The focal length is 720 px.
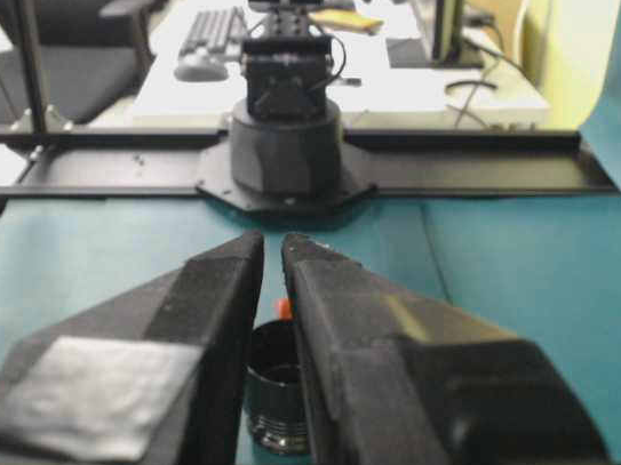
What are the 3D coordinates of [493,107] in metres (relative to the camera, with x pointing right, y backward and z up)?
(0.298, -1.168, 0.203)

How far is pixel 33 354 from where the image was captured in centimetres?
6.5

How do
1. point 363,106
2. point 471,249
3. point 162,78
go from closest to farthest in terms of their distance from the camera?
1. point 471,249
2. point 363,106
3. point 162,78

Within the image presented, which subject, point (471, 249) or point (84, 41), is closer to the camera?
point (471, 249)

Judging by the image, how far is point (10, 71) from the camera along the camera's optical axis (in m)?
1.994

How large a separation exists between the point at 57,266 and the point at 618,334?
525 mm

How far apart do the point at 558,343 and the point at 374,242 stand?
223 mm

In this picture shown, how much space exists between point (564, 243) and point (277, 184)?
31.4cm

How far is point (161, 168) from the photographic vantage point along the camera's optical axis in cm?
91.6

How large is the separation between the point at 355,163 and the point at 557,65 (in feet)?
4.100

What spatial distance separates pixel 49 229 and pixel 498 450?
30.33 inches

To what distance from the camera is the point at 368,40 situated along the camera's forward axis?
1.554 meters

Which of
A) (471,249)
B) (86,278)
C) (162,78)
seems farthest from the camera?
(162,78)

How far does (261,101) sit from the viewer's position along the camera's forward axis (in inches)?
28.57

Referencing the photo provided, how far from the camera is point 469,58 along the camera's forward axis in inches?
55.17

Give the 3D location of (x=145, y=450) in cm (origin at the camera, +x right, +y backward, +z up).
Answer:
(-1.2, -5.4, -1.7)

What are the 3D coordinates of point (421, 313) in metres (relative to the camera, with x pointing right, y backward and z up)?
(0.012, -0.079, -0.009)

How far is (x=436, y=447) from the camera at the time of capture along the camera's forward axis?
0.186ft

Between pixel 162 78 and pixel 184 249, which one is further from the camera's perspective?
pixel 162 78

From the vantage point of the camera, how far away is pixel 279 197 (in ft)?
2.623

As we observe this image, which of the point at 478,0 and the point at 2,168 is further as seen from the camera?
the point at 478,0

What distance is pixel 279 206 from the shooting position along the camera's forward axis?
0.788m

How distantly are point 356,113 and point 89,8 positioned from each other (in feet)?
4.059
